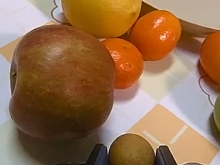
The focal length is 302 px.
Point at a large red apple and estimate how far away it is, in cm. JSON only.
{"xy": [62, 81], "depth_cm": 13.9}
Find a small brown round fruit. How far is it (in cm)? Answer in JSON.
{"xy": [132, 157], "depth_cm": 15.2}
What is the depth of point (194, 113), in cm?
21.5
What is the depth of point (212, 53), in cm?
22.4
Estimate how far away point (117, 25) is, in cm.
21.2
